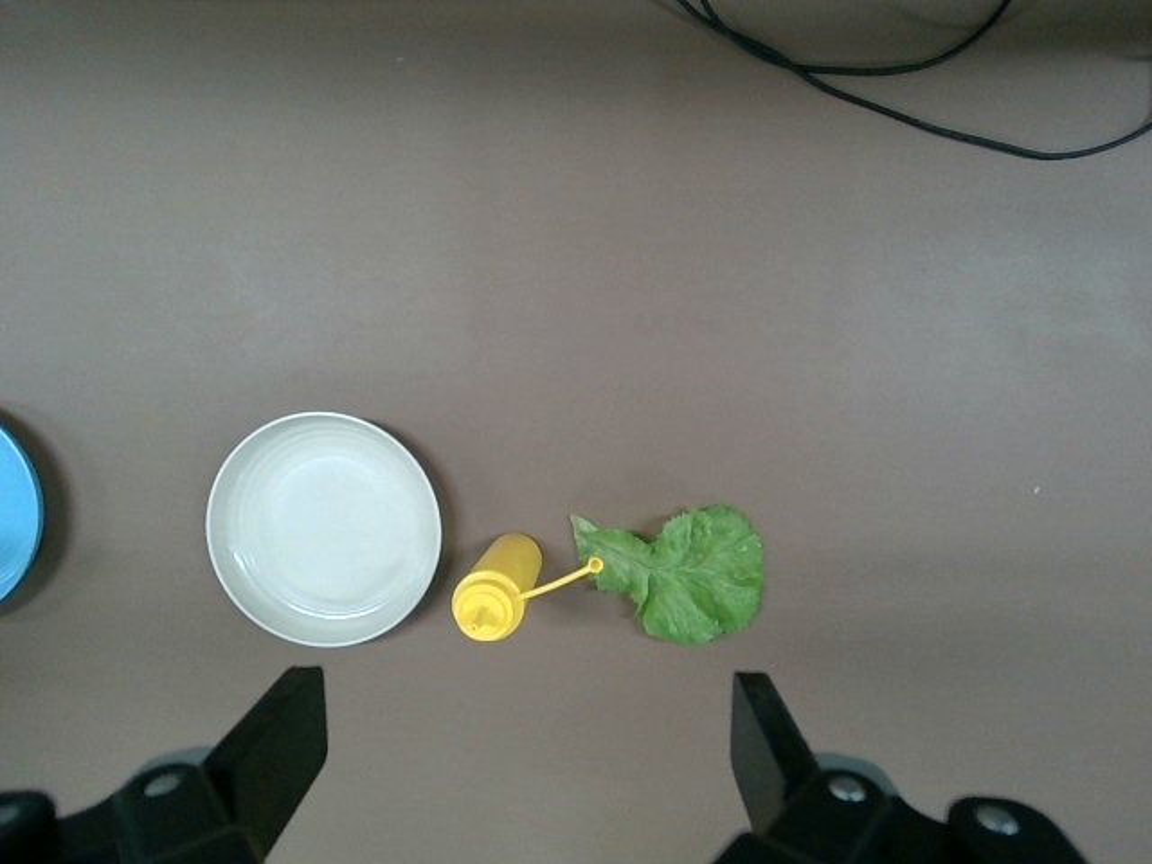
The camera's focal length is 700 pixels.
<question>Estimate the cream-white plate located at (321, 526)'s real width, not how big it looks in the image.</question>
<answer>19.7 cm</answer>
